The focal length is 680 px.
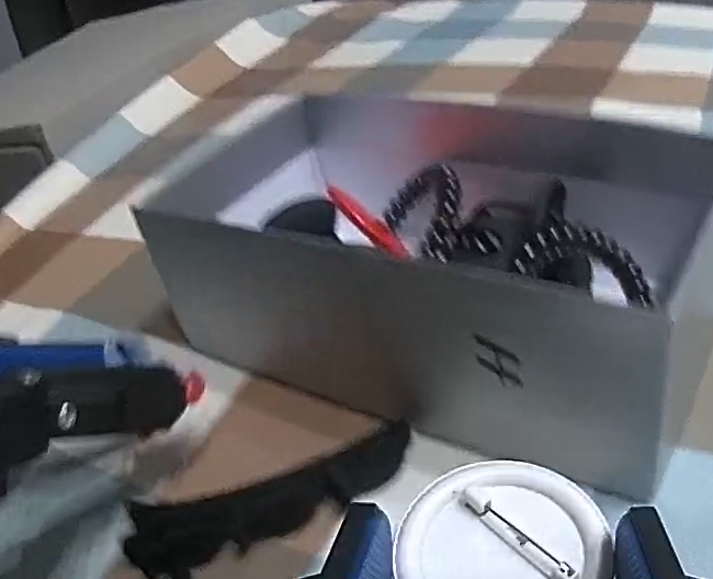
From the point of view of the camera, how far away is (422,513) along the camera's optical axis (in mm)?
126

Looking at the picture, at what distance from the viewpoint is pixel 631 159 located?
0.208 metres

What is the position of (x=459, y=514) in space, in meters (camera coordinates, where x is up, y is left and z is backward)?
(-0.044, -0.019, -0.125)

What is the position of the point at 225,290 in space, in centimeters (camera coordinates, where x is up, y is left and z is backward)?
(0.0, 4.3, -21.9)

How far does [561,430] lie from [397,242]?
0.098 metres

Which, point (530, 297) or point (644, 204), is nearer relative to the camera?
point (530, 297)

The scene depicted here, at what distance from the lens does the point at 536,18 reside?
1.819 ft

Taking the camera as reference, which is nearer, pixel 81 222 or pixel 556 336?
pixel 556 336

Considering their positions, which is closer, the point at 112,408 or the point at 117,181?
the point at 112,408

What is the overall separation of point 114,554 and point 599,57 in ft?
1.410

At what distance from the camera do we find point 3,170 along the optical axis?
0.525m

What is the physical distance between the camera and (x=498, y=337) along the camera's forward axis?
0.155 meters

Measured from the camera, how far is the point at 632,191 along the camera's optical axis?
0.214 meters

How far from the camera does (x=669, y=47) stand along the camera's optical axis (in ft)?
1.447

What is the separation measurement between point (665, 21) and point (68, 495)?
1.790 ft

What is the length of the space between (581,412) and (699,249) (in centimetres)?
4.8

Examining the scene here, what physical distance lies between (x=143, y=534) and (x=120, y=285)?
0.544ft

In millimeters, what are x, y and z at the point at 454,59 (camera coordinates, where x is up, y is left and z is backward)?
(175, -68, -489)

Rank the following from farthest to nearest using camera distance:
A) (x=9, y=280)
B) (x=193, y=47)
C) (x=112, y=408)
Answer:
(x=193, y=47) > (x=9, y=280) > (x=112, y=408)

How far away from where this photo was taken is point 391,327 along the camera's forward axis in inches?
6.97

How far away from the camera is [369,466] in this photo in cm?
18.4

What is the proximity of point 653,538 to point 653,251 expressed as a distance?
0.148 metres

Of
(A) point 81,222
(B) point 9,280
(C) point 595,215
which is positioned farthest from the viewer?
(A) point 81,222
